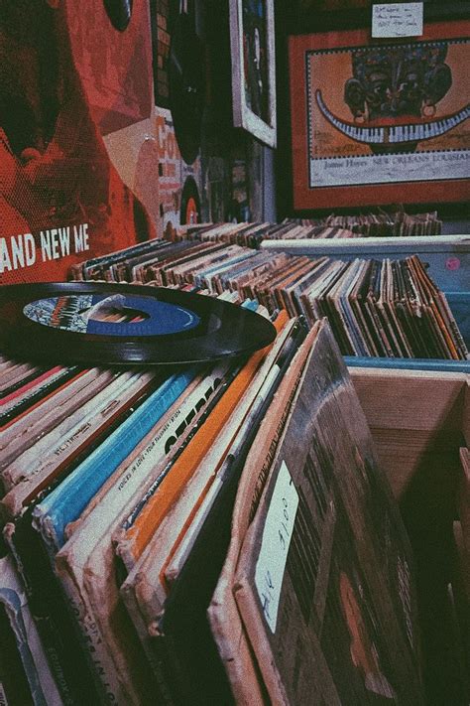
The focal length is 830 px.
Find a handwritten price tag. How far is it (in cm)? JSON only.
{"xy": [277, 544], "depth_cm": 53.6}
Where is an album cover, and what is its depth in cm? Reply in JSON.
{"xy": [196, 492], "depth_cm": 54.4}
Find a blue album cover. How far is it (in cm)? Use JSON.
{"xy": [104, 462], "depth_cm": 55.9}
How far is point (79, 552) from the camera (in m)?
0.48
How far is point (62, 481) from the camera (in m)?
0.53
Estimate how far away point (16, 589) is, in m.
0.51
